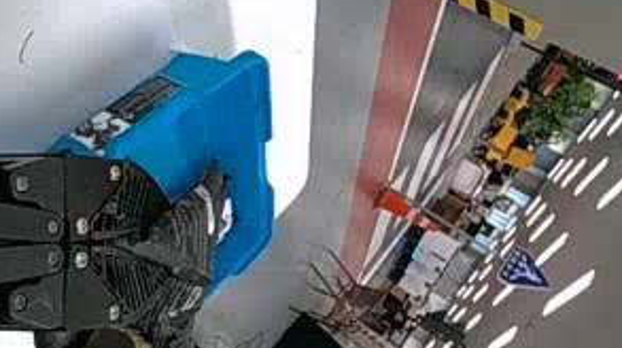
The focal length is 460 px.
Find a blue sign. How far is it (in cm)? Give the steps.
Pixel: (525, 270)
Endpoints: (502, 268), (540, 268)
Apparent size = 540 - 502 = 38 px
True size ~ 35.6 cm
Depth = focal length * true size / apparent size = 460 * 35.6 / 38 = 430.9 cm
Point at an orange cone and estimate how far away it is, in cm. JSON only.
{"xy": [391, 202], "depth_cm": 500.6}
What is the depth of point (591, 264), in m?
5.765
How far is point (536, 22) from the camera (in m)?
2.173
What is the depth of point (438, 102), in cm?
493.6
